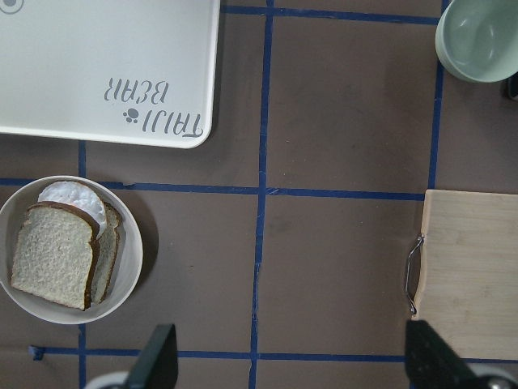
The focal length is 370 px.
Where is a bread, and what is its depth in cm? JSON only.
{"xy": [57, 254], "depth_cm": 47.8}
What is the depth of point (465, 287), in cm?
52.1
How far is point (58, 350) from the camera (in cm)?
52.9
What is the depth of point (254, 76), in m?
0.498
